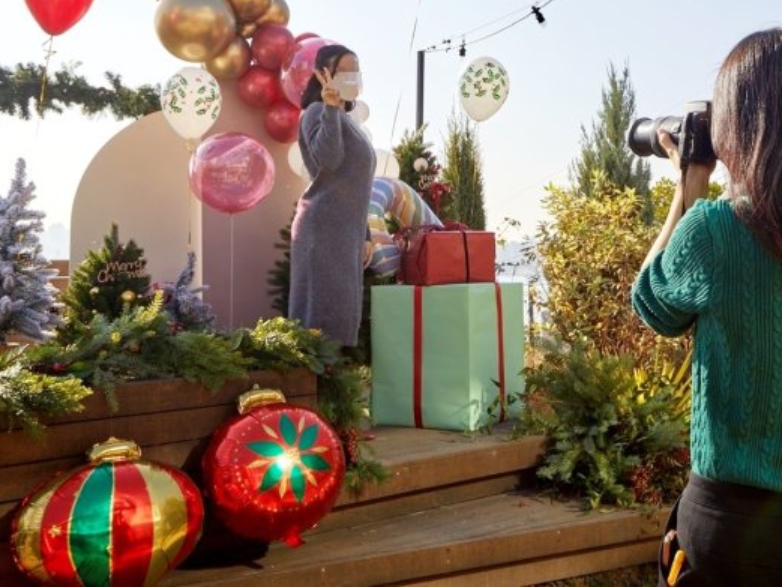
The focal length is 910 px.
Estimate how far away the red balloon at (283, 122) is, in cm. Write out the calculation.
Endpoints: (281, 100), (281, 144)
Real size: about 30.5 cm
Size in the image = 144 - 100 = 44 px
Depth = focal length * real size / size in the image = 910 * 30.5 / 44 = 630.8 cm
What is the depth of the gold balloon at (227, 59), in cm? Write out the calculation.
Endpoints: (209, 73), (247, 42)
Real size: about 32.9 cm
Size in the image = sqrt((247 - 209)^2 + (73 - 42)^2) = 49 px
Depth = focal length * real size / size in the image = 910 * 32.9 / 49 = 611.0 cm
